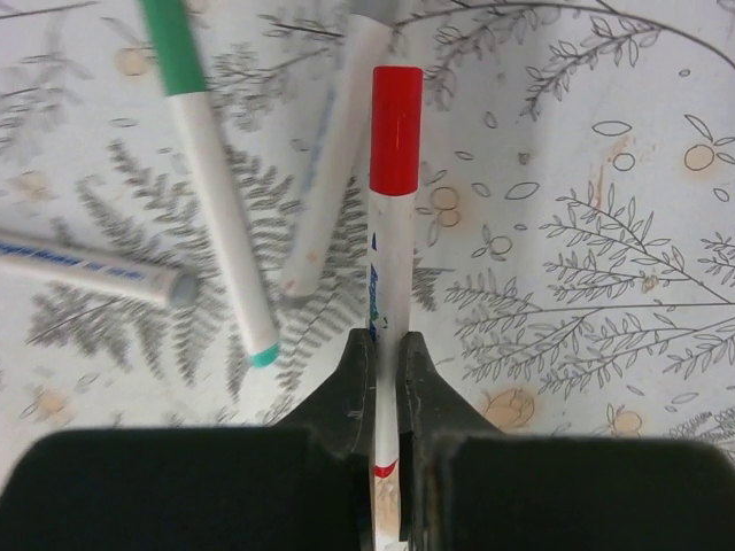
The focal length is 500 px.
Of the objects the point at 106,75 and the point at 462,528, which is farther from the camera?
the point at 106,75

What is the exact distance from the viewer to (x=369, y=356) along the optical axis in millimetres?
118

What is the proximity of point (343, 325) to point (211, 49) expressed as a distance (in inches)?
3.87

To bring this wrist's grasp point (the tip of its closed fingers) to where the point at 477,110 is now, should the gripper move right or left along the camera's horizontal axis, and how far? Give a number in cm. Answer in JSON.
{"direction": "right", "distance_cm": 2.7}

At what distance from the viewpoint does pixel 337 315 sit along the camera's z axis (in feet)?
0.59

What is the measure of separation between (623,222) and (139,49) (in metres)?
0.16

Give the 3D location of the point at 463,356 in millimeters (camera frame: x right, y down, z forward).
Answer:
(35, 29, 178)

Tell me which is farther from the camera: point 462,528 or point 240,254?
point 240,254

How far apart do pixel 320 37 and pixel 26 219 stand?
12.2 centimetres

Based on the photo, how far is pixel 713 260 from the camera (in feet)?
0.51

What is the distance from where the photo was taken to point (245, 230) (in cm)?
16.7

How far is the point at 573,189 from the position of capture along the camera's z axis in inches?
6.07

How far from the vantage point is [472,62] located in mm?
146

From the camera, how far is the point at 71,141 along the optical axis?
168 millimetres

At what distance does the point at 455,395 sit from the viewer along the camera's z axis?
92 millimetres

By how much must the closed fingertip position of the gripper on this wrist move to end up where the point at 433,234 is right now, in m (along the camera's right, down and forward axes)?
(0.015, -0.034, 0.015)

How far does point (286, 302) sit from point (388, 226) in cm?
6.6

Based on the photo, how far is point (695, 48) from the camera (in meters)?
0.14

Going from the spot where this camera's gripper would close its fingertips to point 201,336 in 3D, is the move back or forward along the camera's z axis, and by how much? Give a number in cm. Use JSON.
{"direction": "forward", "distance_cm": 3.9}

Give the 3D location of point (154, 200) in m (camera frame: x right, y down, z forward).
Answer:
(-0.072, -0.025, 0.172)

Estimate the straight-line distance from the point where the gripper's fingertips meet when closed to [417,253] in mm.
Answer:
35

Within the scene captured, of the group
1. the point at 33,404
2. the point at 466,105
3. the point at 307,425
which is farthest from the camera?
the point at 33,404

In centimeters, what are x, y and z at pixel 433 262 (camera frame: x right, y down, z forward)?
(2.3, -0.4, 16.8)

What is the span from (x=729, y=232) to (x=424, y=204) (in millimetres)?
99

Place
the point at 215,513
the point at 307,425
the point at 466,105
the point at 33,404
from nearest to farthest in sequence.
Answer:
the point at 215,513 → the point at 307,425 → the point at 466,105 → the point at 33,404

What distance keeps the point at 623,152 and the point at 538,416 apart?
98mm

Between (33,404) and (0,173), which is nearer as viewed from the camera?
(0,173)
